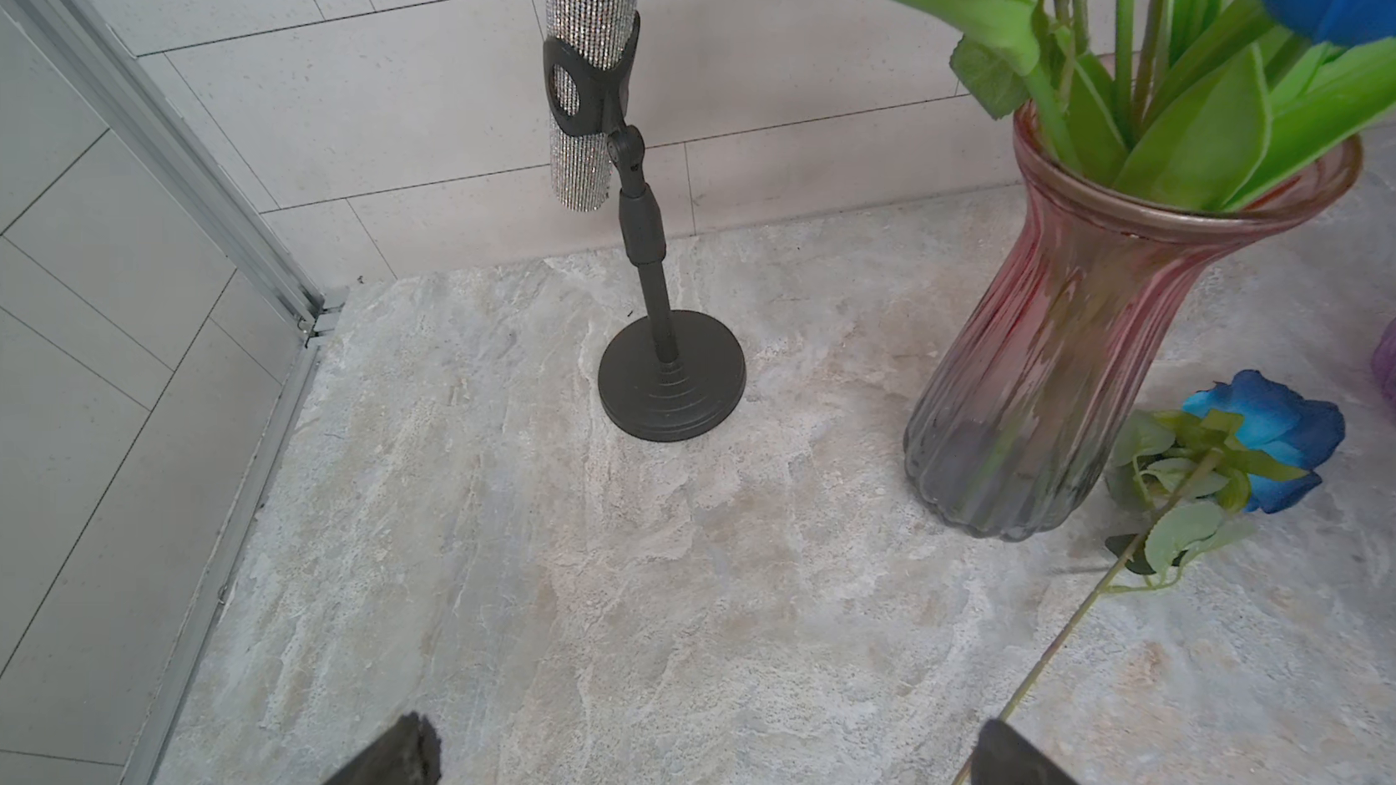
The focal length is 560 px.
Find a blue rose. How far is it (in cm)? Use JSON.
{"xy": [1294, 427], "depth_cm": 29.8}
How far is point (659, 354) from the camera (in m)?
0.42
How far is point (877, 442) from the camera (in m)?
0.39
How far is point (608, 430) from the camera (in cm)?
41.4
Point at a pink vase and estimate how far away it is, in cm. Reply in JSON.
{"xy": [1033, 388], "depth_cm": 26.1}
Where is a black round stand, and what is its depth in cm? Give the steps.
Location: (665, 402)
Edges: (599, 391), (744, 362)
Span in the image = √((744 − 599)² + (391 − 362)²) = 148 px
True span ≈ 11.0 cm
Depth = focal length × true span / span in the image = 560 × 11.0 / 148 = 41.6 cm
